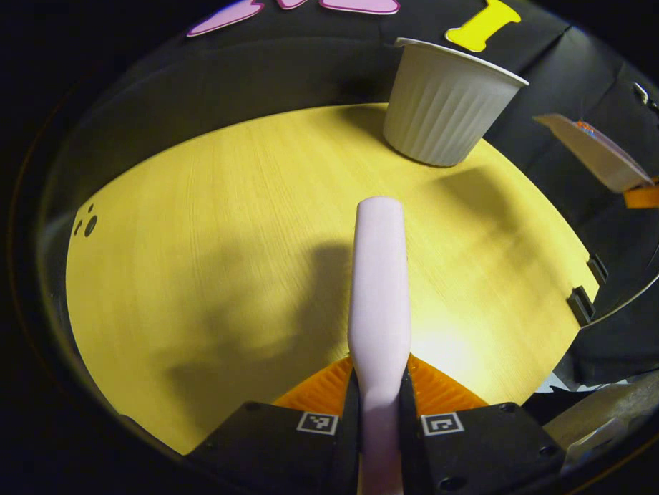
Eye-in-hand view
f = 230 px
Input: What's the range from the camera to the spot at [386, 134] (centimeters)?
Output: Somewhere near 39.3 cm.
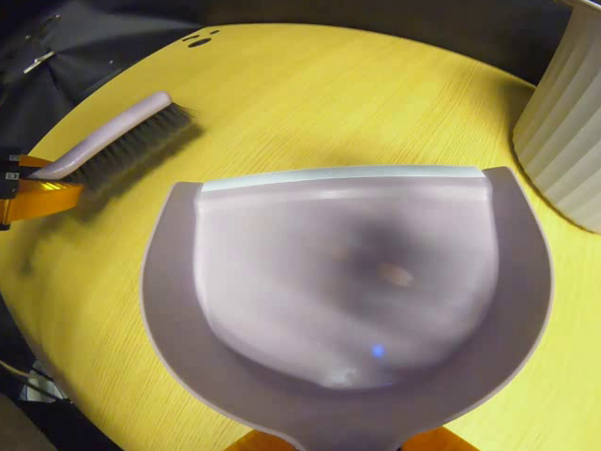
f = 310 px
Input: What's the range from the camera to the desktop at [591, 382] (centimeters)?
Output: Somewhere near 12.6 cm.
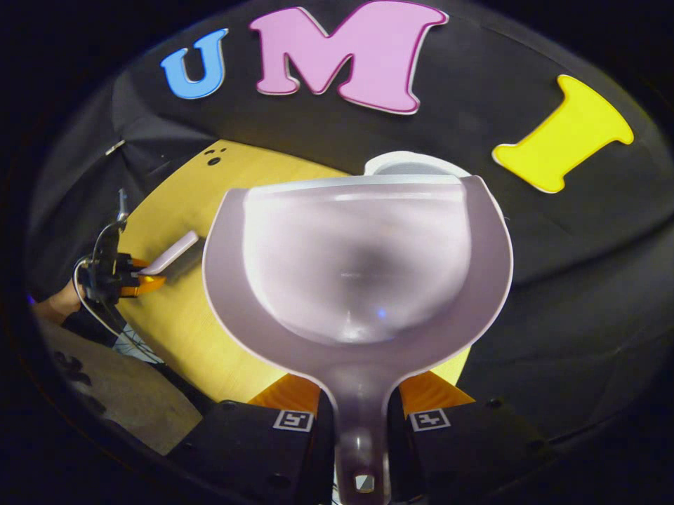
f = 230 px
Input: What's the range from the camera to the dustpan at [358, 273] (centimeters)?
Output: Somewhere near 16.3 cm.
